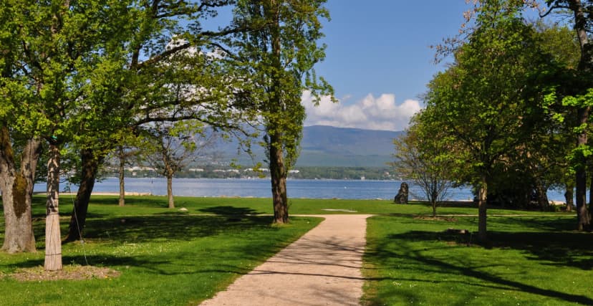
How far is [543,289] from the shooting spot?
1160cm

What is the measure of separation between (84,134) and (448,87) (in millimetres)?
13960

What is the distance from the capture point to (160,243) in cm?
2058

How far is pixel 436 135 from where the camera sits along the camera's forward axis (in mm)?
22125

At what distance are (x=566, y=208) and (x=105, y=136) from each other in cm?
5050

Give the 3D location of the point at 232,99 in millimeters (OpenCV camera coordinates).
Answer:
(-2830, -2340, 21703)

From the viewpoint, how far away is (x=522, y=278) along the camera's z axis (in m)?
13.0

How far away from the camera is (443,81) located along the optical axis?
26438 mm

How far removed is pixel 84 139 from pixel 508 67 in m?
15.3

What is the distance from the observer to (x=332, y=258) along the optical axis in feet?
54.7

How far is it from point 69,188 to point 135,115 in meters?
8.52

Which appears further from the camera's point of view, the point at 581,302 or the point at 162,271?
the point at 162,271

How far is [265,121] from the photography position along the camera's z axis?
22.5m

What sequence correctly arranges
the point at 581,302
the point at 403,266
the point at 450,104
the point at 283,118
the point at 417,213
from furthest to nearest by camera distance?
the point at 417,213, the point at 283,118, the point at 450,104, the point at 403,266, the point at 581,302

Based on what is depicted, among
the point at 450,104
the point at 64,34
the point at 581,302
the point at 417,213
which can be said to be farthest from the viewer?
the point at 417,213

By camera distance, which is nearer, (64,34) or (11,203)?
(64,34)

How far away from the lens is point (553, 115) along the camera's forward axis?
1720cm

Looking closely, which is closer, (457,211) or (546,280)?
(546,280)

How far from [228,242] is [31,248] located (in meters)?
7.21

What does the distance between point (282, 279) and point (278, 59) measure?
14101 mm

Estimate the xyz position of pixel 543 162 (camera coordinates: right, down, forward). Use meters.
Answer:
(18.91, 0.71, 37.56)

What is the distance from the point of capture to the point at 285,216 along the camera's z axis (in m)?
29.5

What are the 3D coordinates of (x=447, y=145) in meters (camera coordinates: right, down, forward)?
(8.45, -0.40, 27.56)
